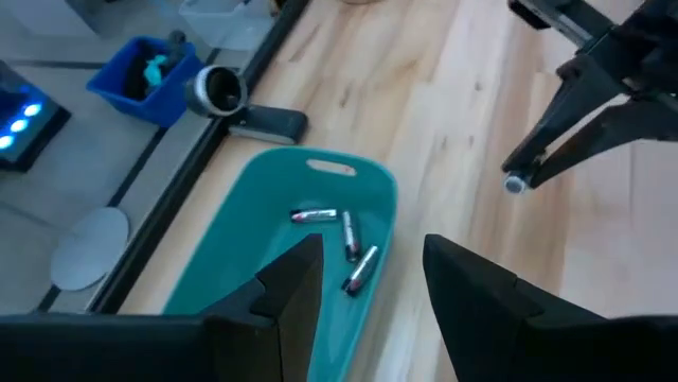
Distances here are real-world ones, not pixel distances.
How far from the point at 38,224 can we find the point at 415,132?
7.535ft

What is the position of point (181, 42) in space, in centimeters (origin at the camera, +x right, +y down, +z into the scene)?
(-93.6, -88.4, 198.4)

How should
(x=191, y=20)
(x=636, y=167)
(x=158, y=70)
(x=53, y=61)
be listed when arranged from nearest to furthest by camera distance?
(x=636, y=167)
(x=158, y=70)
(x=191, y=20)
(x=53, y=61)

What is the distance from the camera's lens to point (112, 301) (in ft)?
1.193

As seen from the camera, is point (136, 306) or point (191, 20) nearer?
point (136, 306)

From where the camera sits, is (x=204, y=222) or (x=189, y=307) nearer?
(x=189, y=307)

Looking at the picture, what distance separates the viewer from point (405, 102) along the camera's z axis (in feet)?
1.346

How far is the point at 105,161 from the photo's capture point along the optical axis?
78.82 inches

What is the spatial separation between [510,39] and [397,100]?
0.519ft

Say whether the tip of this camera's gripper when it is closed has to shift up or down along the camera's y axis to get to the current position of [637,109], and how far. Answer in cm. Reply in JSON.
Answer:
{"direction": "up", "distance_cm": 6.5}

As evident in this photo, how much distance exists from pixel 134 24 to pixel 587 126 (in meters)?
3.429

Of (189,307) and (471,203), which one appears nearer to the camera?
(189,307)

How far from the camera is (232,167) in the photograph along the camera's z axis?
1.394 ft

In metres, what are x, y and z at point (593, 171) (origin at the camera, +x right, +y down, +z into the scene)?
(0.229, -0.021, 0.310)

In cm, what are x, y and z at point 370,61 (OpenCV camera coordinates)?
(3.8, -18.1, 46.3)

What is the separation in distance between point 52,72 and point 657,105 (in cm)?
370.8

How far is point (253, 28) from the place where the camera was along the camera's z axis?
2029mm

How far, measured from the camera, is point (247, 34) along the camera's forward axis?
2068 mm

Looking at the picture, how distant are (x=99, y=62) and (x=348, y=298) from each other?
3181 mm

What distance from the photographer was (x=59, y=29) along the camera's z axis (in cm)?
297.1

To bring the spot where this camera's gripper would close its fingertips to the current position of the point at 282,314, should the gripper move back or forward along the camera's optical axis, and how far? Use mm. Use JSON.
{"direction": "back", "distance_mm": 48}

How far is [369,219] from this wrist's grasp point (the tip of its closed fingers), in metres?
0.225

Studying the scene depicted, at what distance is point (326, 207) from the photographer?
0.351m

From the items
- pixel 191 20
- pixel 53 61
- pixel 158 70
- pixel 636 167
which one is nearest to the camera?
pixel 636 167

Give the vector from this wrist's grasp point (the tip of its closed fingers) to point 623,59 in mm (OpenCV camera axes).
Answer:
(141, -91, 73)

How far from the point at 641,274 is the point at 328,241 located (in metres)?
0.255

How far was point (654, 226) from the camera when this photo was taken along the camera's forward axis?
0.902ft
